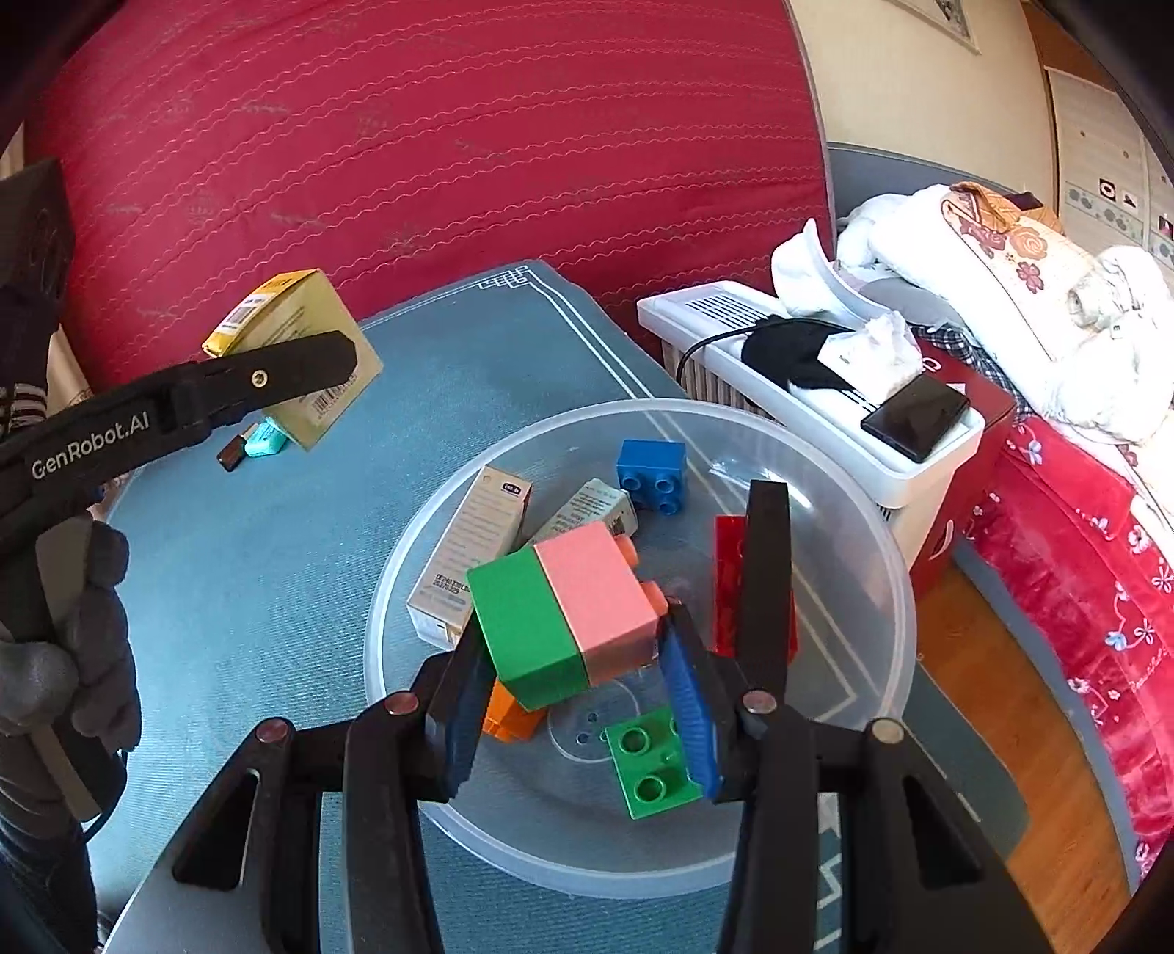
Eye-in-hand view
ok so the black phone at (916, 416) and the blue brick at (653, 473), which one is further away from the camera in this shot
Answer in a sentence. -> Between the blue brick at (653, 473) and the black phone at (916, 416), the one that lies farther from the camera is the black phone.
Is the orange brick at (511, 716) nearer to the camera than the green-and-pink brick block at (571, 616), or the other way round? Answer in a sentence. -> Weighing the green-and-pink brick block at (571, 616) against the orange brick at (511, 716) for camera distance, the nearer is the green-and-pink brick block.
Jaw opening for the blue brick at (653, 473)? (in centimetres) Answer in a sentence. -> The real-world width of the blue brick at (653, 473) is close to 3.2 centimetres.
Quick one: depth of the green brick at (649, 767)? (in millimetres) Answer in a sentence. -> The distance between the lens and the green brick at (649, 767) is 115 millimetres.
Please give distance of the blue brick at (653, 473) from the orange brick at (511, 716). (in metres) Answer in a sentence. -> From the blue brick at (653, 473) to the orange brick at (511, 716) it is 0.125 metres.
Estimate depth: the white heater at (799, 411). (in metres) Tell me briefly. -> The depth of the white heater at (799, 411) is 0.429 metres.
